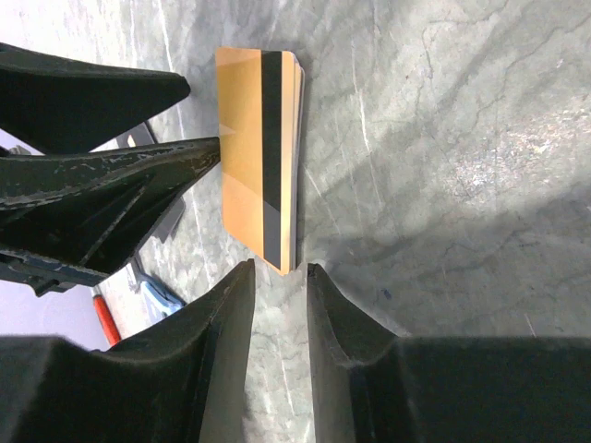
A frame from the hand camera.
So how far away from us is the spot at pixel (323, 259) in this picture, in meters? It's 0.153 meters away.
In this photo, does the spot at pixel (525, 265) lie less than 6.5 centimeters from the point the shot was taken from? no
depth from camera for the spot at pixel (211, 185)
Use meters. The depth is 0.217 meters.
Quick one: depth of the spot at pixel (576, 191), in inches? About 3.2 inches.
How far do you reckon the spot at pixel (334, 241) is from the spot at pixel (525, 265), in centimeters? Around 6.6 centimeters, point to point.
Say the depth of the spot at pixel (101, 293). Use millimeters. Depth: 666 millimeters.
